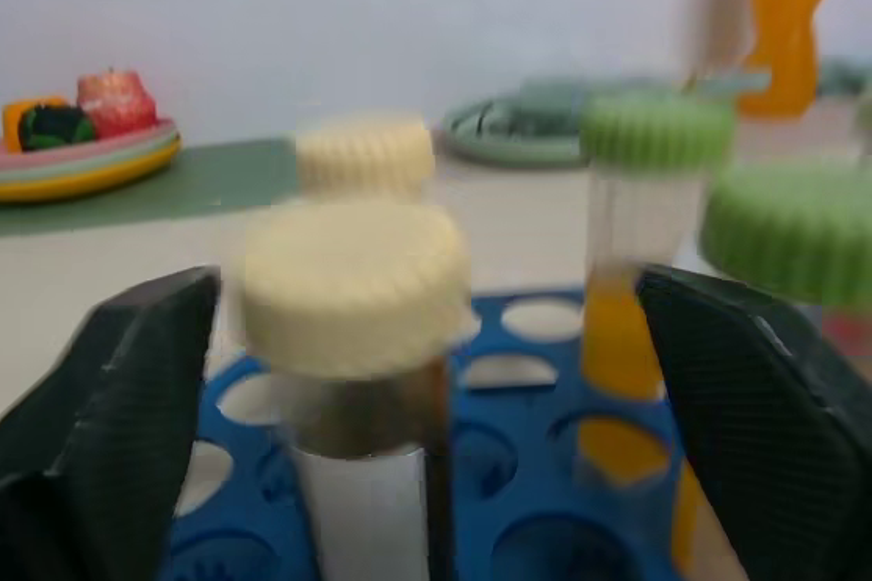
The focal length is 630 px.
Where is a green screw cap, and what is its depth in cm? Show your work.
Position in the image: (650, 132)
Endpoints: (581, 127), (731, 136)
Size in the image = √((731 − 581)² + (136 − 127)²) = 150 px
Real size ≈ 3.1 cm
Distance = focal length × real size ÷ size in the image = 630 × 3.1 ÷ 150 = 13.0 cm
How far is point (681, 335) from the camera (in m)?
0.088
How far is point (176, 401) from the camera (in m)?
0.081
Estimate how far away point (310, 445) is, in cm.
8.9
